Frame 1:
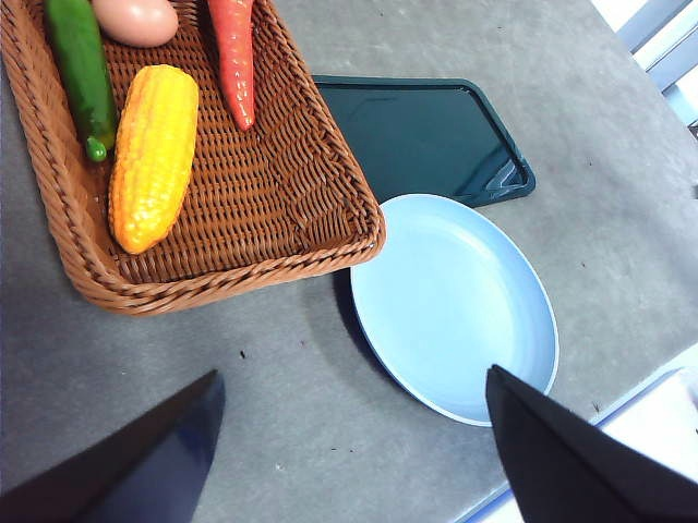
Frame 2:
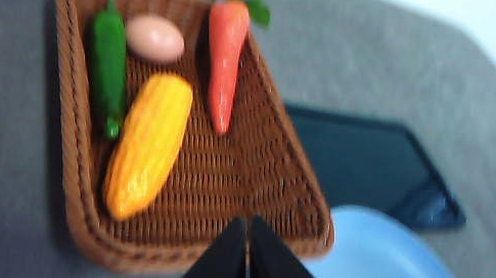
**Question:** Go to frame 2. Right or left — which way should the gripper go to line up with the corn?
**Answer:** Left.

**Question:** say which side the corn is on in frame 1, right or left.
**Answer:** Left.

